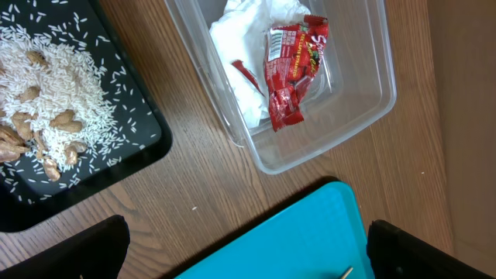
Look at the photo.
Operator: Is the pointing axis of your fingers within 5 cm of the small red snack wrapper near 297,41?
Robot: no
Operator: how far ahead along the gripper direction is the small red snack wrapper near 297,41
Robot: 216 mm
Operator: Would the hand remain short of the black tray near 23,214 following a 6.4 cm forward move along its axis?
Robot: yes
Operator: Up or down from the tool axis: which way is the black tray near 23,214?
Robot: down
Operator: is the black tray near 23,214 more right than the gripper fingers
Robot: no
